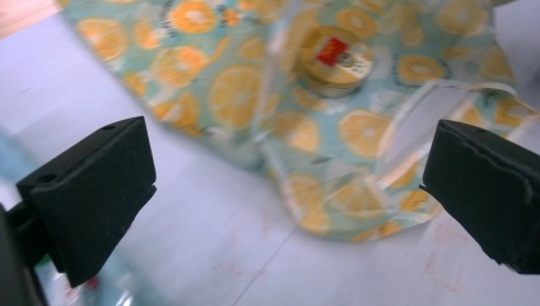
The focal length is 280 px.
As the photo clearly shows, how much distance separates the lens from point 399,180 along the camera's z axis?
0.226 metres

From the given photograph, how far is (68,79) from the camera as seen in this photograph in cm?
23.7

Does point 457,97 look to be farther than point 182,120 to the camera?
Yes

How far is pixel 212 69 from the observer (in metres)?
0.205

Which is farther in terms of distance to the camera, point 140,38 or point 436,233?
point 140,38

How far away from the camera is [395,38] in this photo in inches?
11.80

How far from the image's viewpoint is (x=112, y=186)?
0.211 feet

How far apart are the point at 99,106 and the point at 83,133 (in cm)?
2.7

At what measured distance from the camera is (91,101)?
230mm

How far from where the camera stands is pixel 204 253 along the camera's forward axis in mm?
192

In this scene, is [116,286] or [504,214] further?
[116,286]

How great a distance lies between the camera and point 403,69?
0.287 m

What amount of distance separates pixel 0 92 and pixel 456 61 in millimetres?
428

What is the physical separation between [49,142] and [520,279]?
376 millimetres

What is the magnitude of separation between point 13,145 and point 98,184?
212mm

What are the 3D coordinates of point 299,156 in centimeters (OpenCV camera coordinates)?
(2.1, 0.2, 19.2)

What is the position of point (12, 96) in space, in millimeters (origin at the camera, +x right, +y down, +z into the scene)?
(-210, -46, 224)

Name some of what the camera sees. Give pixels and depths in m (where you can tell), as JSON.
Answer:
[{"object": "bag", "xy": [268, 115]}, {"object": "tin", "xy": [335, 59], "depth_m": 0.252}]
